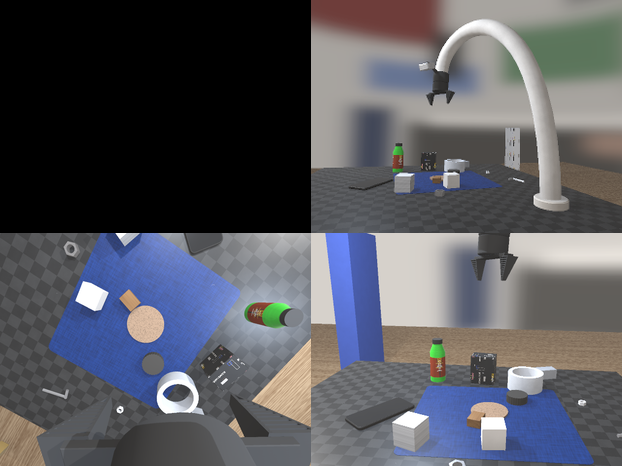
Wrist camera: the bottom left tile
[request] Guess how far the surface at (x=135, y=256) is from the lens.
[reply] approximately 0.393m
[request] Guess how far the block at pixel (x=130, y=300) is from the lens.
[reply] approximately 0.399m
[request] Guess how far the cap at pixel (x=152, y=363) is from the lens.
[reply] approximately 0.436m
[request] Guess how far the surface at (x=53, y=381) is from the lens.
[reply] approximately 0.479m
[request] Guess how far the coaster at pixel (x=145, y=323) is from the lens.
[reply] approximately 0.427m
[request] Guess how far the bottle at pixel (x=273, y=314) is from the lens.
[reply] approximately 0.319m
